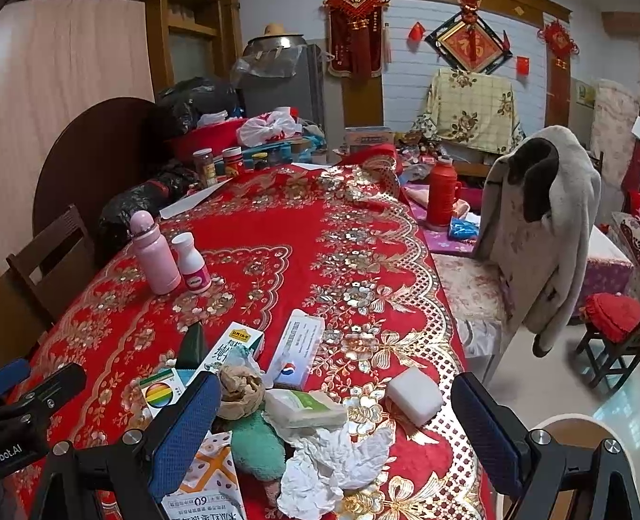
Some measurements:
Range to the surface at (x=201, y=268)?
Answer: Maybe 49.2 cm.
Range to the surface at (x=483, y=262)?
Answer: Maybe 99.1 cm.
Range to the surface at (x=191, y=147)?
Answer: Maybe 129.7 cm.
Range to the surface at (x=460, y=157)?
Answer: Maybe 252.4 cm.
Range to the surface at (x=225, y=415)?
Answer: Maybe 23.7 cm.
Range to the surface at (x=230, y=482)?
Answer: Maybe 19.4 cm.
